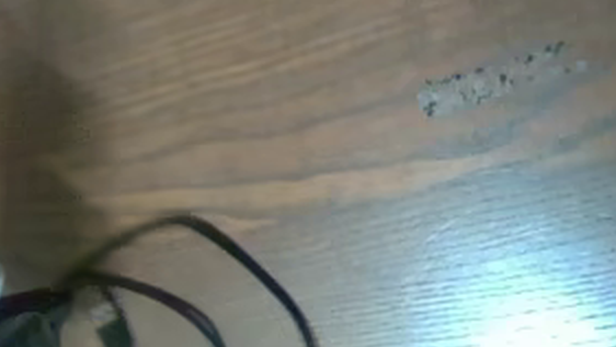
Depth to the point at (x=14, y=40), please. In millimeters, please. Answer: 456 millimeters.
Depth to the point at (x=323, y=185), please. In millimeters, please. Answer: 381 millimeters.
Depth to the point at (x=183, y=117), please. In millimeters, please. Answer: 412 millimeters.
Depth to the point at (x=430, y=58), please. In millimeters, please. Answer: 337 millimeters.
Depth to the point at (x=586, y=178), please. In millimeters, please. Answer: 317 millimeters.
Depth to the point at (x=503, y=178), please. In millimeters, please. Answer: 335 millimeters.
